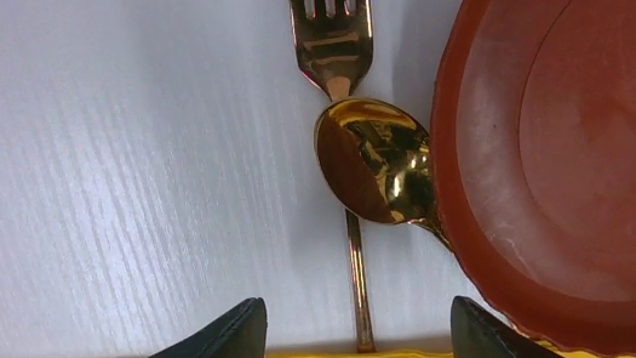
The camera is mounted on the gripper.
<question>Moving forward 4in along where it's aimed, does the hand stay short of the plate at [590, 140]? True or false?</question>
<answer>false</answer>
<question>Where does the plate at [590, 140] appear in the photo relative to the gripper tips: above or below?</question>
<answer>In the photo, the plate at [590, 140] is above the gripper tips.</answer>
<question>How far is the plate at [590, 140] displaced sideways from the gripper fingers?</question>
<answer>Laterally, the plate at [590, 140] lies away from the gripper tips by 7.9cm to the right.</answer>
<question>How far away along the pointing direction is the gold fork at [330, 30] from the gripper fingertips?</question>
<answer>The gold fork at [330, 30] lies ahead of the gripper tips, along the gripper axis, by 5.9cm.</answer>
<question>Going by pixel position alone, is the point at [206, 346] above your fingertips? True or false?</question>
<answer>False.</answer>
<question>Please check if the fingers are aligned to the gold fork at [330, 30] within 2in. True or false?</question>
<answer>false</answer>
